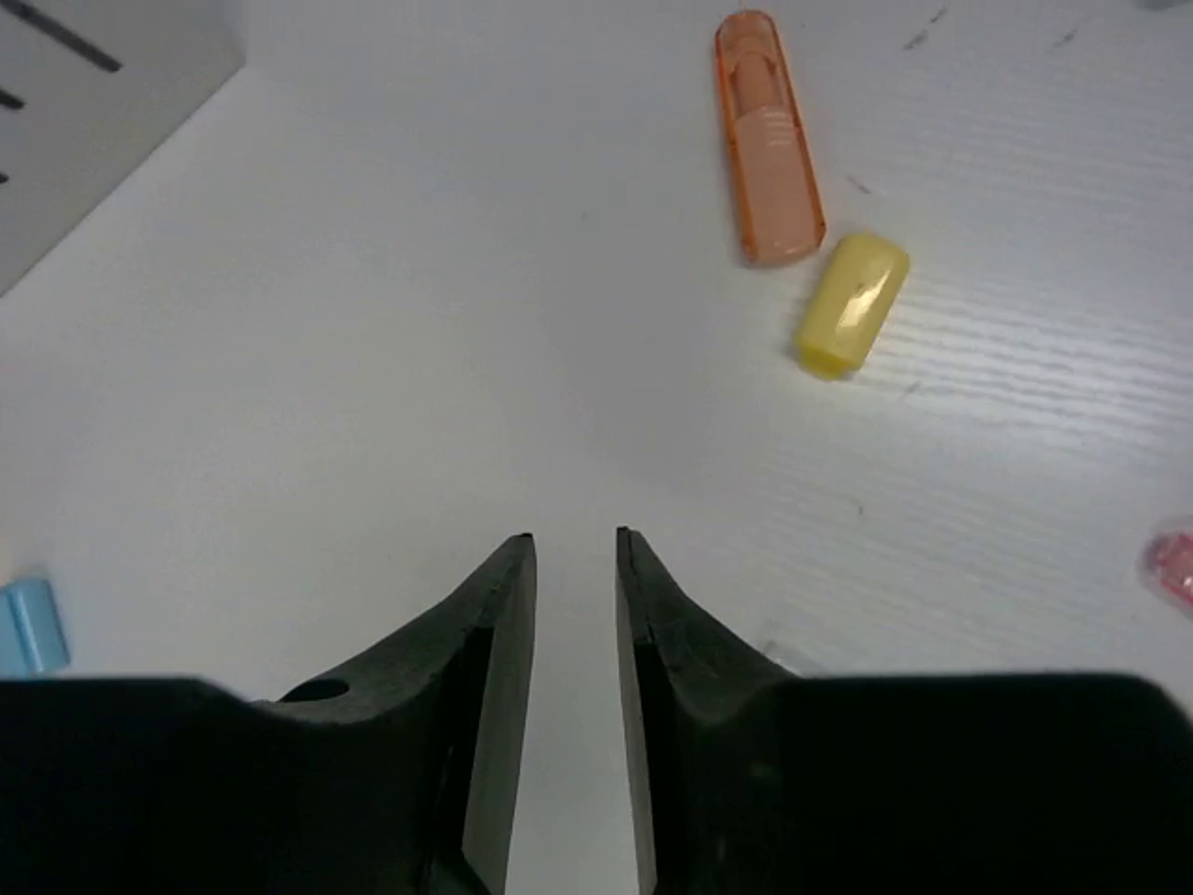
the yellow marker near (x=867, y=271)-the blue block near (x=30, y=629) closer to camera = The yellow marker.
